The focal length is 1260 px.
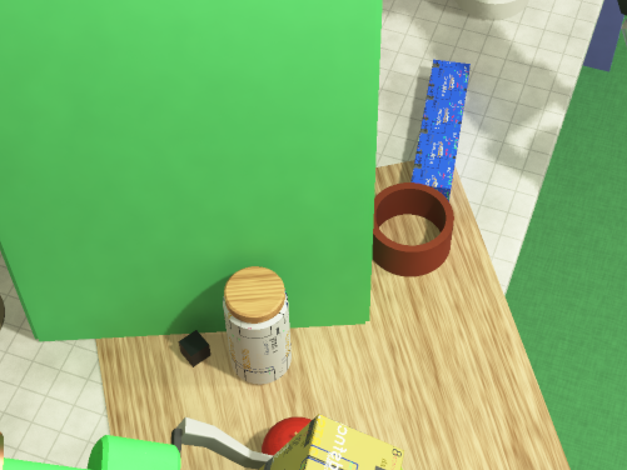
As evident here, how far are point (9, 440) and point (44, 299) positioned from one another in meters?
0.148

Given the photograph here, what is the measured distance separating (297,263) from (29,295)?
27.2cm

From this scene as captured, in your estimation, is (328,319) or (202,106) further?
(328,319)

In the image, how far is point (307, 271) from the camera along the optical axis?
125.0 cm

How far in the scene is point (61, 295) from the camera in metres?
1.261

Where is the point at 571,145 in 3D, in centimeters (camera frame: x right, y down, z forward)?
(48.5, -16.8, 237.6)

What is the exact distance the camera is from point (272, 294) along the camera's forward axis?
1.201 meters

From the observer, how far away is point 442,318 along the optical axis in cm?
134.1

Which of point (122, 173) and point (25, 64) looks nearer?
point (25, 64)

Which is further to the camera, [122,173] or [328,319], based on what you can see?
[328,319]

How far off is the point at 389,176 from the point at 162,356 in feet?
1.122

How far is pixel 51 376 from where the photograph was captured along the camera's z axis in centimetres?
130.9

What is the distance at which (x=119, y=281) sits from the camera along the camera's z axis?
4.088 ft

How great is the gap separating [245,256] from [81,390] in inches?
9.33

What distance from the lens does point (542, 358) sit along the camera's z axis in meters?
2.113

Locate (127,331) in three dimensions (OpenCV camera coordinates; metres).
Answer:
(-0.197, 0.102, 1.325)

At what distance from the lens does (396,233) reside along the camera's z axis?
140.6 centimetres
